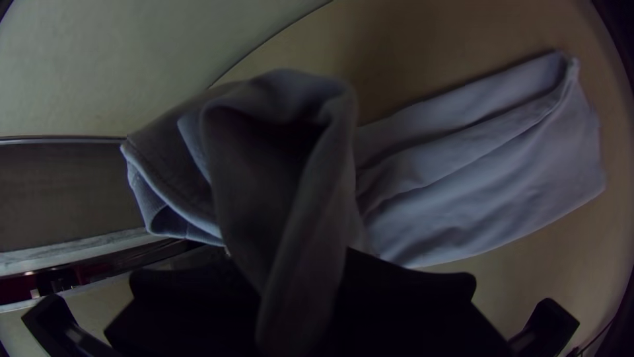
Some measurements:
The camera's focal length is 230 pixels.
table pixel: <409, 52>
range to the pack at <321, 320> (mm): not in frame
